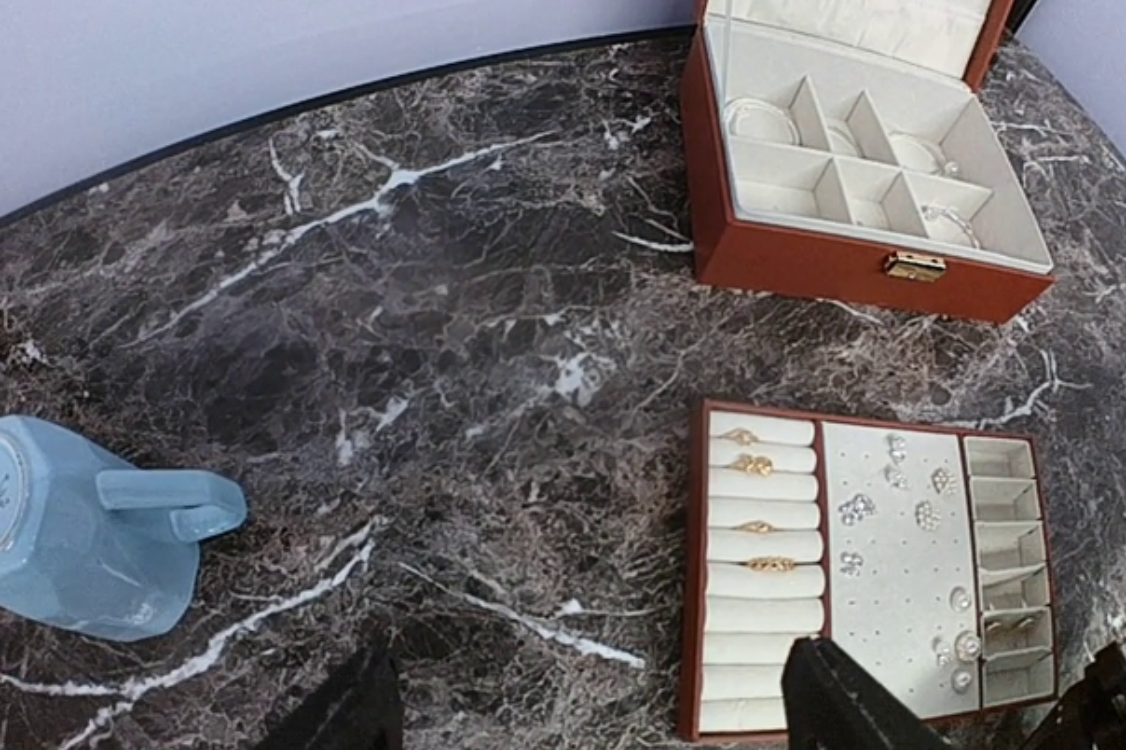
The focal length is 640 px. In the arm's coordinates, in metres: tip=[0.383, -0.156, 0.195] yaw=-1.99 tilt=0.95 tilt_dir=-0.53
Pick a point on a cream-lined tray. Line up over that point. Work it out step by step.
Cream-lined tray: at (888, 538)
Going straight down, the gripper lands at: (532, 676)
Error right in the image ≈ 0.167 m
Error up in the image ≈ 0.053 m
Image right, in the arm's axes = (cos(yaw), sin(yaw)) = (cos(-1.99), sin(-1.99)) = (-0.407, -0.913)
Image up, in the arm's axes = (-sin(yaw), cos(yaw)) = (0.913, -0.407)
Move = error right · image right + error up · image up = 0.167 · (-0.407, -0.913) + 0.053 · (0.913, -0.407) = (-0.020, -0.174) m
Goal = tip + move = (0.383, -0.156) + (-0.020, -0.174) = (0.363, -0.330) m
Length of the move = √((-0.020)² + (-0.174)²) = 0.175 m
Already lined up (within 0.02 m)? 0.175 ≥ 0.02, so no
